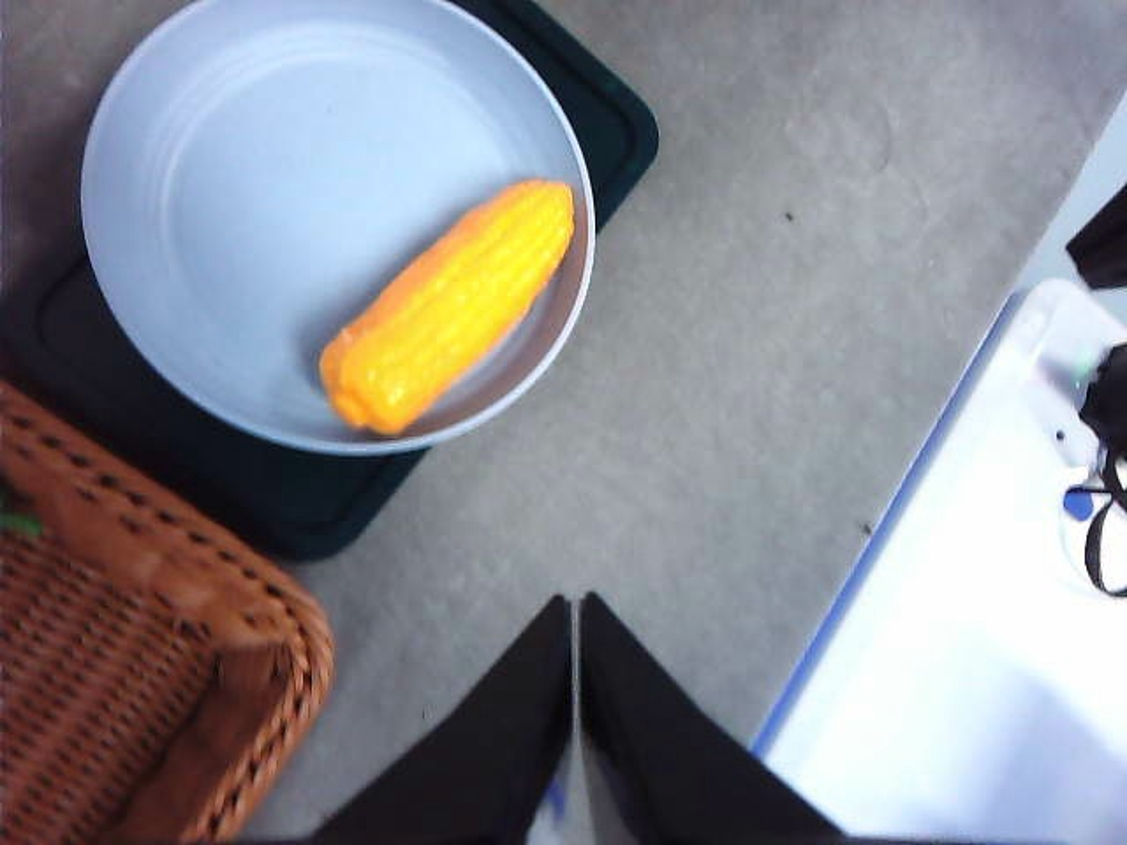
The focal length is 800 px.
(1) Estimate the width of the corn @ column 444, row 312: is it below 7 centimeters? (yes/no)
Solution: yes
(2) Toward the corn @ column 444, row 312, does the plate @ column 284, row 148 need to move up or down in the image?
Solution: down
